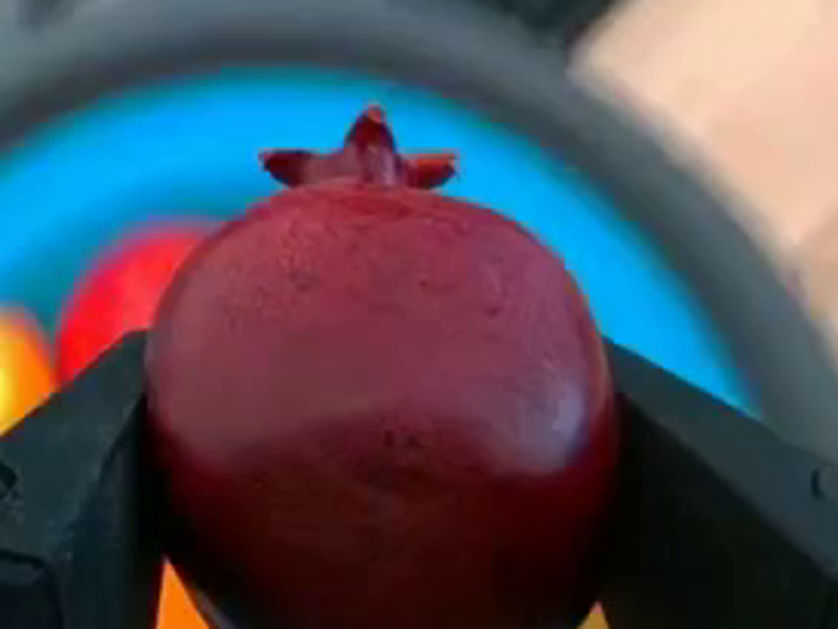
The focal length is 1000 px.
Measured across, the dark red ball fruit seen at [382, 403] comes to 45 mm.
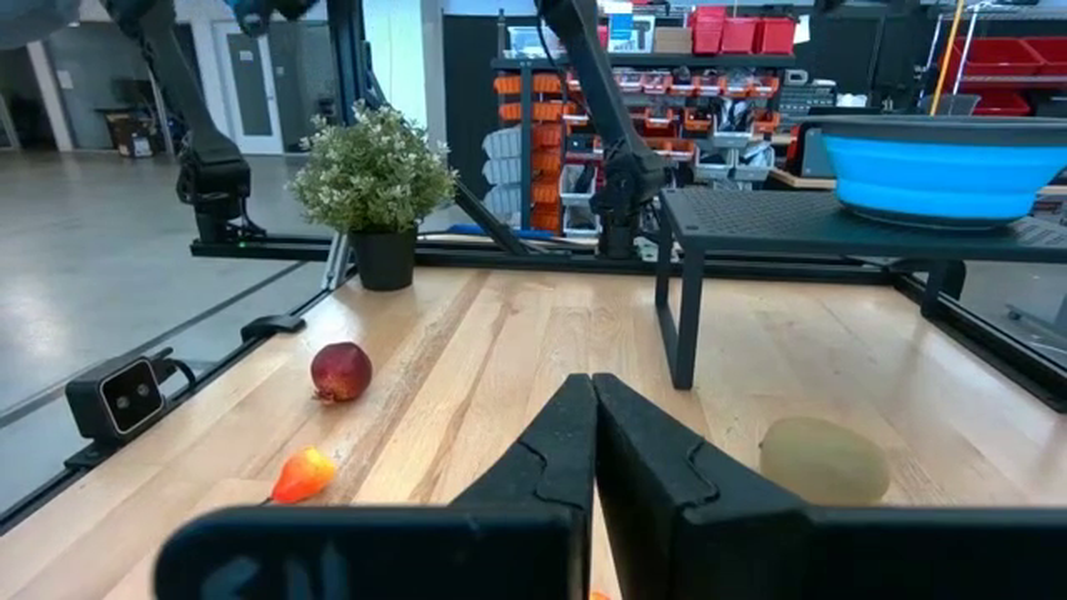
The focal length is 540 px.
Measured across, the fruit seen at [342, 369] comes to 45 mm.
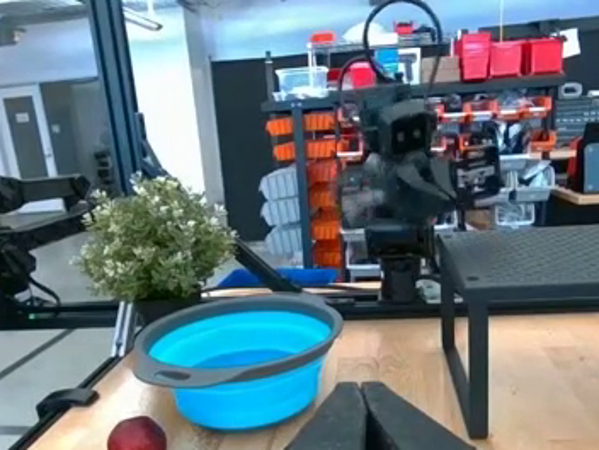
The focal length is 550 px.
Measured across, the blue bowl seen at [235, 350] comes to 161 mm.
